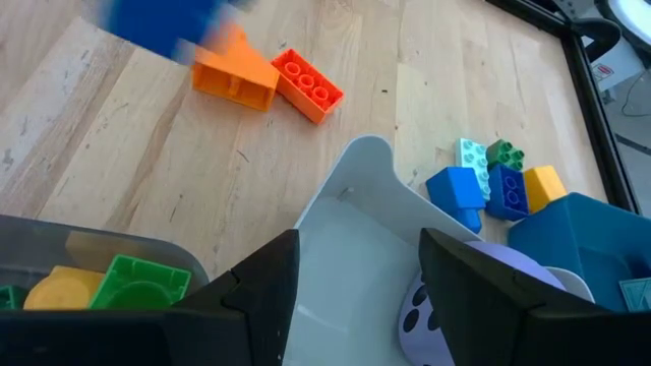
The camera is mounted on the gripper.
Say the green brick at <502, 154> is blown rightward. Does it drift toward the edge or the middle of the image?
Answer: The edge.
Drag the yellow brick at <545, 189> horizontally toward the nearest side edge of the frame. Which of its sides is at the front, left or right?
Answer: Right.
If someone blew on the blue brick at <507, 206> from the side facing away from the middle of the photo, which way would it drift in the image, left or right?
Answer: Left.
